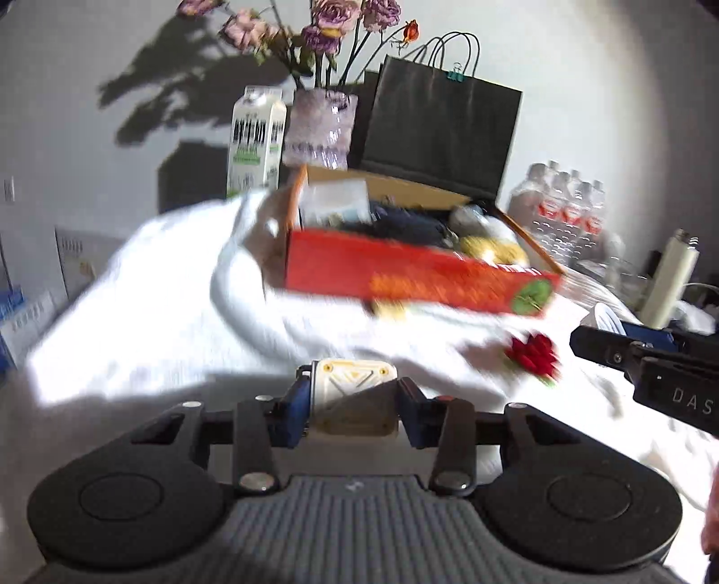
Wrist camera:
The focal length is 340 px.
- viewer distance to the point at (335, 225): 0.35 m.
- the point at (552, 238) depth: 0.66 m.
- camera depth of the point at (524, 136): 0.58 m.
- viewer distance to the point at (358, 345): 0.29 m.
- the point at (175, 186) z distance from camera: 0.70 m.
- the point at (444, 64) camera distance: 0.53 m.
- line length the point at (358, 345) to the point at (444, 64): 0.59 m.
- viewer distance to the point at (470, 224): 0.44 m.
